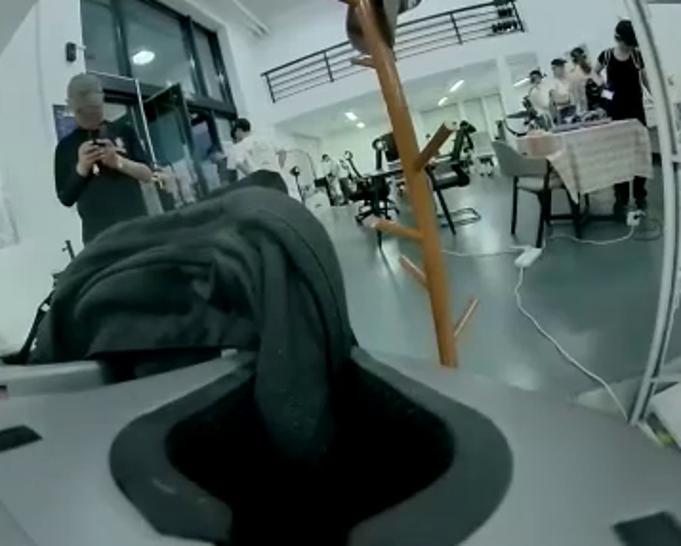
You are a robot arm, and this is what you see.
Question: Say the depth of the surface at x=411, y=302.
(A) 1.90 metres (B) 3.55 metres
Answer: A

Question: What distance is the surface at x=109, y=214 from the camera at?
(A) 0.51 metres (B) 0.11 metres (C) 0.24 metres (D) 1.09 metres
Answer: D

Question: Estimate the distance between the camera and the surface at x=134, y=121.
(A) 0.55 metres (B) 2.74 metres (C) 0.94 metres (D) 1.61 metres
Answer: B

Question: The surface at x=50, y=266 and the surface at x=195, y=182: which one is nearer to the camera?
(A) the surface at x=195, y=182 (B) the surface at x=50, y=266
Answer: B

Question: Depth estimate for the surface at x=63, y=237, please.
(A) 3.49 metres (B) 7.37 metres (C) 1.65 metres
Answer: C

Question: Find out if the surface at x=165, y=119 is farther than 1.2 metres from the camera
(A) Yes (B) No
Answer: A

